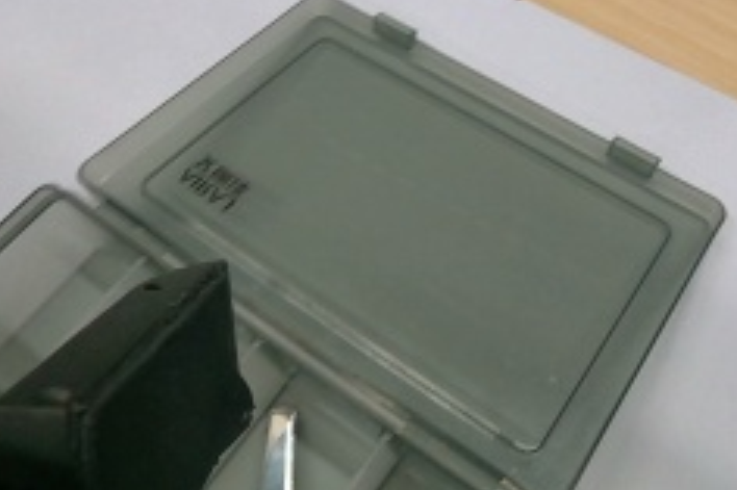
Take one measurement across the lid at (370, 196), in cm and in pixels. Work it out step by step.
Actual size ≈ 21.3 cm
Opposite edges: (187, 86), (642, 359)
Apparent size = √((642 − 187)² + (359 − 86)²) = 531 px
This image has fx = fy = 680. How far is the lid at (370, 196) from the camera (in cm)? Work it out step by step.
Distance = focal length × actual size ÷ apparent size = 680 × 21.3 ÷ 531 = 27.3 cm
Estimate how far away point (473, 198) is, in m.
0.271
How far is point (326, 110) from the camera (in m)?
0.288
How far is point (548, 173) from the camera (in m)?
0.275
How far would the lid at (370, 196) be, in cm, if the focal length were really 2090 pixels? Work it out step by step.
Distance = focal length × actual size ÷ apparent size = 2090 × 21.3 ÷ 531 = 83.8 cm
